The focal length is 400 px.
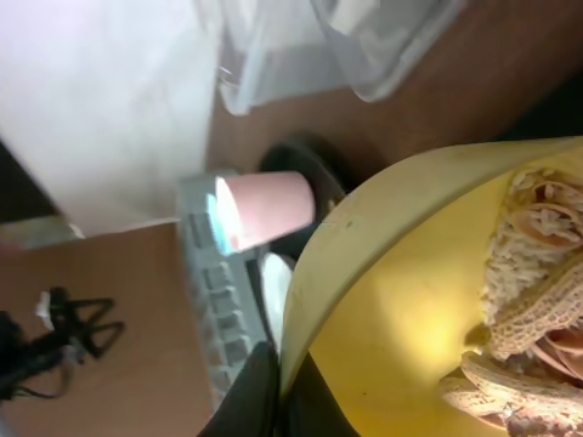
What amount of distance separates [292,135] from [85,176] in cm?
63.5

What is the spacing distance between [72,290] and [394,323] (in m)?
1.248

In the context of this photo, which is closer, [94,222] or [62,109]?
[62,109]

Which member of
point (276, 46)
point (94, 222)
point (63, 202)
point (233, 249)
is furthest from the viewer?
point (94, 222)

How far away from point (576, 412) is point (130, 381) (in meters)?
1.198

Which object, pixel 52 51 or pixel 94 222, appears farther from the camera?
pixel 94 222

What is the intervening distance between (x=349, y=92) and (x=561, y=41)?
0.167m

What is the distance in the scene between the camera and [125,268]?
1214 mm

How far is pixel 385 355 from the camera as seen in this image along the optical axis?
0.136 meters

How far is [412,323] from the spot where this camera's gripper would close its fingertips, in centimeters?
6.0

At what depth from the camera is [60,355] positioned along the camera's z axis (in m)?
0.636

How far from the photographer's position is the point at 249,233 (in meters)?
0.371

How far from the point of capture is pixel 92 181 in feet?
2.955

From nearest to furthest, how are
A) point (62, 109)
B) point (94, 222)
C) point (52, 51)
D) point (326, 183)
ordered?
point (326, 183), point (52, 51), point (62, 109), point (94, 222)

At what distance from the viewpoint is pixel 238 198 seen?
1.205ft

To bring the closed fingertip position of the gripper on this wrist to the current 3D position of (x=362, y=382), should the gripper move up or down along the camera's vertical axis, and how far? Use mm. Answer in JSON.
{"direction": "down", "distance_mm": 21}

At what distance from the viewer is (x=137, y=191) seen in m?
1.017

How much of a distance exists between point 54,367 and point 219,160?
492mm

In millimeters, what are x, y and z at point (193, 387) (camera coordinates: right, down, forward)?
(-284, 492, 1133)

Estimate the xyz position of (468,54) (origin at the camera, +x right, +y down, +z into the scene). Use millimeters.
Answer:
(89, -83, 200)

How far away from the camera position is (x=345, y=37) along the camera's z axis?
202 mm

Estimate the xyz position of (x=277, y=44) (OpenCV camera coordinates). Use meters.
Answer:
(-0.006, -0.079, 0.178)

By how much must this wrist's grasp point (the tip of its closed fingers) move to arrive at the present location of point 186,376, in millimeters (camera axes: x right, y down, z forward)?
(-304, 428, 1045)

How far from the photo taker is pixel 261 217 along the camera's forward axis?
0.372m

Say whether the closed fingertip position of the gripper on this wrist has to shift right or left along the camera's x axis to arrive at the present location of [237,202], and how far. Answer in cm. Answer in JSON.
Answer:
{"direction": "left", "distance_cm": 4.7}

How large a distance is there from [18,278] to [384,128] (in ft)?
4.081

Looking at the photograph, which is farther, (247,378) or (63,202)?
(63,202)
